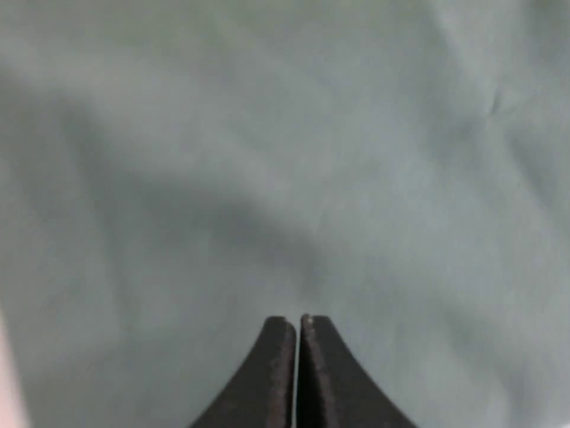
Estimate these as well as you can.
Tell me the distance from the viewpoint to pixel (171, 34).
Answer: approximately 152mm
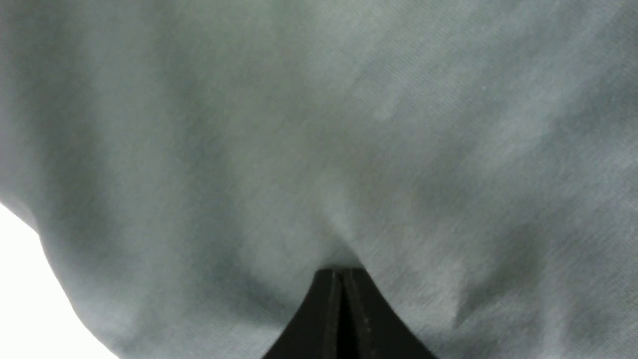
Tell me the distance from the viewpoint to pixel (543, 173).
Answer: approximately 98mm
